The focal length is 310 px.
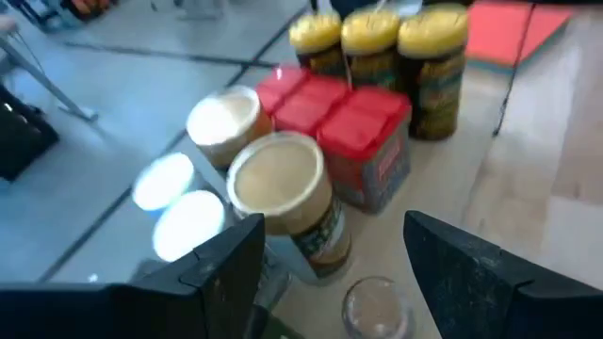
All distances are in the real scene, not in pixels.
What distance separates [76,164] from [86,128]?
0.448 metres

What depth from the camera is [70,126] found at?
100.80 inches

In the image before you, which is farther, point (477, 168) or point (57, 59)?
point (57, 59)

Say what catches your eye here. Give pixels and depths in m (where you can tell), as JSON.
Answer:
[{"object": "tiny clear jar", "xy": [375, 306]}, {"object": "tan-lidded jar", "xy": [281, 188], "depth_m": 0.164}]

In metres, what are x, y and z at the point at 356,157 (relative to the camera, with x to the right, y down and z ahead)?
(0.035, -0.010, 0.205)

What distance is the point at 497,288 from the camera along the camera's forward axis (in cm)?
6.1

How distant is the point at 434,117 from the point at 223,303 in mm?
251

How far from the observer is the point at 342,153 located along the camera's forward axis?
0.696 ft

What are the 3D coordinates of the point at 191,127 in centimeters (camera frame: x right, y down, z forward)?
(-8.2, -3.3, 22.5)

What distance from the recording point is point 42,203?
198.1cm

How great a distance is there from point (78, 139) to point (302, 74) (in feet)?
9.045

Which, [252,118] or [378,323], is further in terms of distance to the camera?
[252,118]

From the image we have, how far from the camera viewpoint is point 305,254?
189 millimetres

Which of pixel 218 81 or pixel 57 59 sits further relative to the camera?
pixel 57 59

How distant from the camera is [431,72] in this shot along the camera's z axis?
0.770 feet

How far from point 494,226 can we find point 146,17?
465.9cm

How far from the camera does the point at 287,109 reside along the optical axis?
253 millimetres

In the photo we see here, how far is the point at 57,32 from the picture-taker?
179.74 inches
